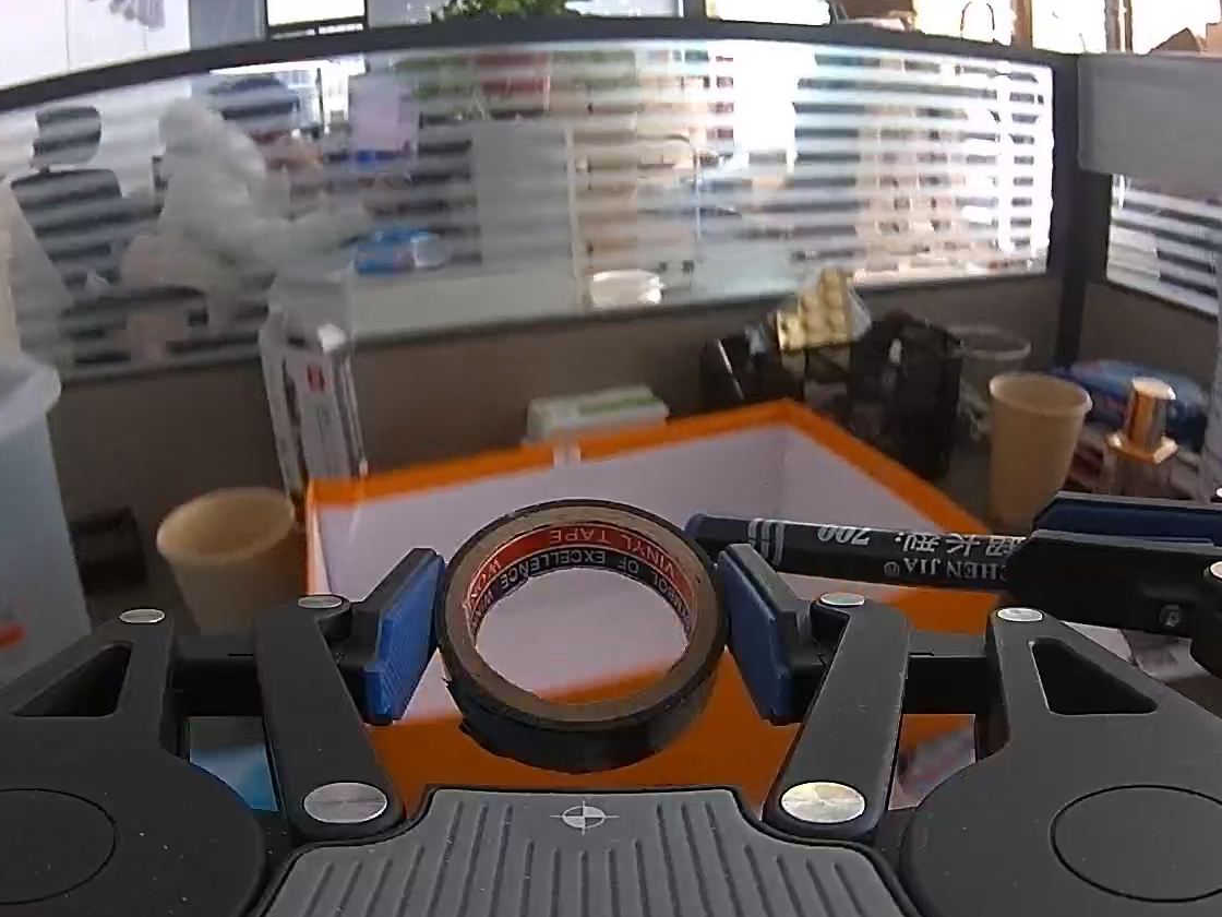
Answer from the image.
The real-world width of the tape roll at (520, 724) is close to five centimetres.
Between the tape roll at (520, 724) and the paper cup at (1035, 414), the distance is forty-eight centimetres.
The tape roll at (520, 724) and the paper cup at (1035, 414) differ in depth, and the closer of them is the tape roll.
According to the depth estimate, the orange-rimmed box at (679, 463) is forty-seven centimetres from the camera.
